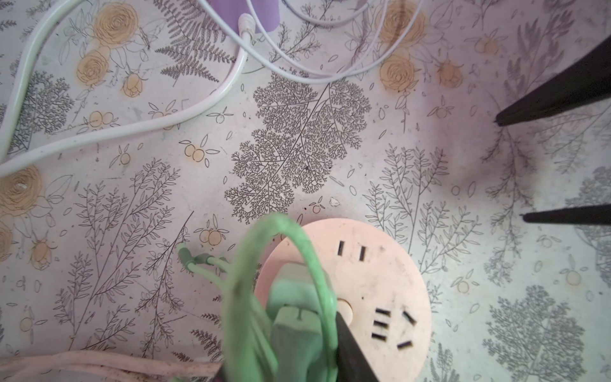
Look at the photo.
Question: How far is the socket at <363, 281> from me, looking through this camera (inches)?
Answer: About 4.7 inches.

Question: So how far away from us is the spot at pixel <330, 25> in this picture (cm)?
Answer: About 17.3 centimetres.

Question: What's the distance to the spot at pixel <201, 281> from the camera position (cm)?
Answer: About 15.3 centimetres.

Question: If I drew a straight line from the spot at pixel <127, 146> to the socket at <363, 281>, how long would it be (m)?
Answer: About 0.196 metres.

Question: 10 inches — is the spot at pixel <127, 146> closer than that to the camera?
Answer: Yes.

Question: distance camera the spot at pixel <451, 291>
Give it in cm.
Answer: About 14.5 centimetres.

